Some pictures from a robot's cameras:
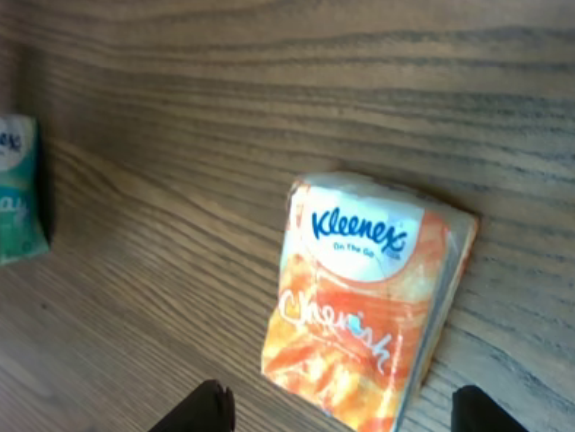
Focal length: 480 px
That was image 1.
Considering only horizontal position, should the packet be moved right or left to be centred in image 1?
Left

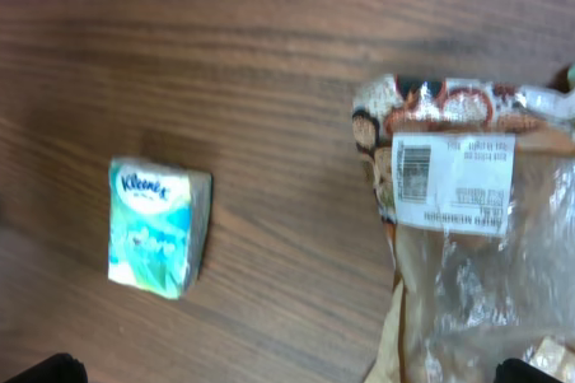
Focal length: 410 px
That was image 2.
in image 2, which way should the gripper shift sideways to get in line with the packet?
Left

